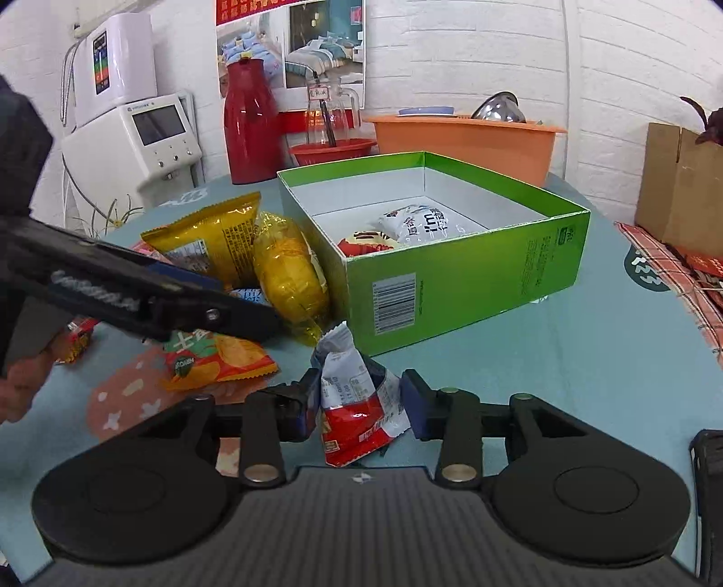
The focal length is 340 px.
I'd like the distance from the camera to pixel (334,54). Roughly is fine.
about 0.60 m
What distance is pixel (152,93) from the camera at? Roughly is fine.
about 0.66 m
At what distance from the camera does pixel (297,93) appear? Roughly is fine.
about 0.67 m
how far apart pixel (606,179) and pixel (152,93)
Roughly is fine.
about 1.17 m
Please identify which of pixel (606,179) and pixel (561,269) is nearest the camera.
pixel (561,269)
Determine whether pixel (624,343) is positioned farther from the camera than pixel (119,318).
yes
